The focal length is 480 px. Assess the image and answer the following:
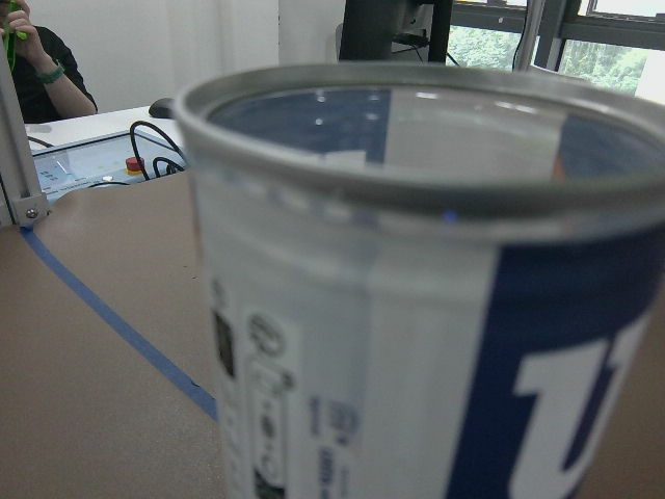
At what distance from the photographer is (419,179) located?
0.308ft

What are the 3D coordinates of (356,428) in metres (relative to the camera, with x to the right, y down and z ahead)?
(0.005, 0.039, 0.107)

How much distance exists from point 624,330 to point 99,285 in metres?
0.371

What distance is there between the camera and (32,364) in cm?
31.2

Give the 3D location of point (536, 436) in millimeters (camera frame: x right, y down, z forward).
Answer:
(56, 50, 132)

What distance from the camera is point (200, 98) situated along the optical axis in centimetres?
14.8

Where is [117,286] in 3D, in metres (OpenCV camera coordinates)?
(-0.174, 0.028, 0.391)

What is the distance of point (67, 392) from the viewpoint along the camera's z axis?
0.964ft

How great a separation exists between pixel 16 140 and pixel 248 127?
377 millimetres

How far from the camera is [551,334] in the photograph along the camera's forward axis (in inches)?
4.58

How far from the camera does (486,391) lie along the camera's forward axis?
0.111 m

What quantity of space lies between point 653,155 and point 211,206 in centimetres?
14.5

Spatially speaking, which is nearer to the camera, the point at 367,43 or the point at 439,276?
the point at 439,276

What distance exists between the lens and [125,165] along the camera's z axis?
31.72 inches

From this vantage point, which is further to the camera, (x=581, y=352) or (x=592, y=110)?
(x=592, y=110)

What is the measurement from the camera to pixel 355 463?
15.4cm

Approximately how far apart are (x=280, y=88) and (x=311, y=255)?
3.80 inches

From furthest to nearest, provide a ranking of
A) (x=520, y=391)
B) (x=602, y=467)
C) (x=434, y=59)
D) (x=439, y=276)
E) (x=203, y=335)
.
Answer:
1. (x=434, y=59)
2. (x=203, y=335)
3. (x=602, y=467)
4. (x=520, y=391)
5. (x=439, y=276)

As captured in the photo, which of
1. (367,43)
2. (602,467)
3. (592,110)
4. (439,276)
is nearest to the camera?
(439,276)

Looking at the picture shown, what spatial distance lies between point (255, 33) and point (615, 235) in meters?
2.403

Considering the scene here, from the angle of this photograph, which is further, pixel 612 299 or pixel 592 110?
pixel 592 110

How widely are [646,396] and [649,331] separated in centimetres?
8.0

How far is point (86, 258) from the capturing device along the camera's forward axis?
424 mm
